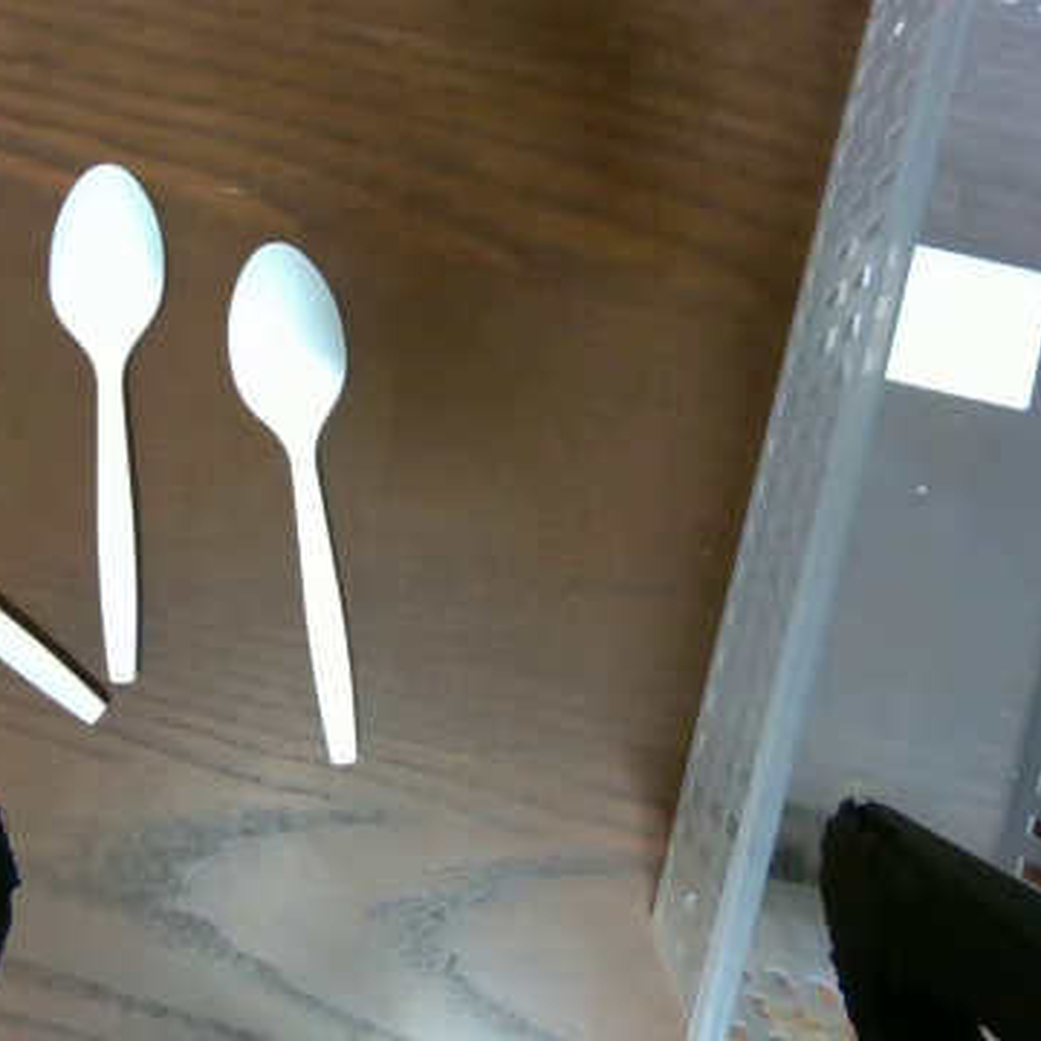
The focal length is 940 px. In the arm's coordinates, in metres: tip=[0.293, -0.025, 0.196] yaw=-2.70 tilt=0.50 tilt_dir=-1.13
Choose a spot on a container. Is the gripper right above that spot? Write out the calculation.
Container: pixel (978, 579)
Where the gripper would land: (400, 656)
Error right in the picture ≈ 0.185 m
Error up in the picture ≈ 0.027 m
Picture right, in the arm's axes = (cos(yaw), sin(yaw)) = (cos(-2.70), sin(-2.70)) = (-0.904, -0.427)
Picture up, in the arm's axes = (-sin(yaw), cos(yaw)) = (0.427, -0.904)
Move = error right × picture right + error up × picture up = 0.185 × (-0.904, -0.427) + 0.027 × (0.427, -0.904) = (-0.156, -0.103) m
Target = tip + move = (0.293, -0.025) + (-0.156, -0.103) = (0.137, -0.128) m
Distance to move = √((-0.156)² + (-0.103)²) = 0.187 m
Lined up (within 0.02 m)? 0.187 ≥ 0.02, so no
